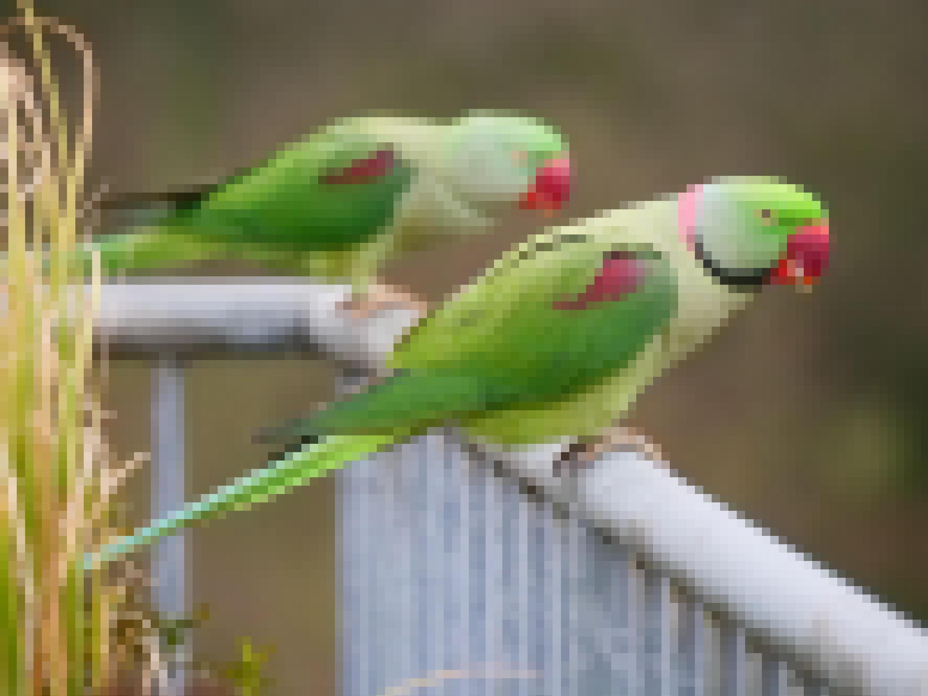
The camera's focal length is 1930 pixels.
estimated width of the green parakeet at [556, 333]: 10 centimetres.
the green parakeet at [556, 333] depth: 99 centimetres.
